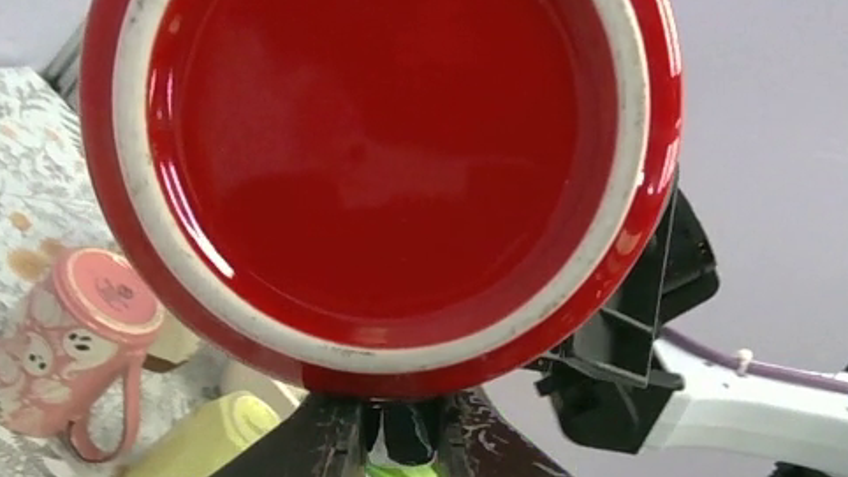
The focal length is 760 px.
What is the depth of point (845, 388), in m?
0.522
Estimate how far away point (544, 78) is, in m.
0.098
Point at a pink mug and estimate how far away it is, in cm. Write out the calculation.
Location: (73, 344)
Endpoints: (9, 320), (141, 374)
Apparent span = sqrt((141 - 9)^2 + (374 - 320)^2) = 143 px
Real span ≈ 9.2 cm
Depth = focal length * real span / apparent span = 760 * 9.2 / 143 = 48.9 cm
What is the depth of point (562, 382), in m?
0.435
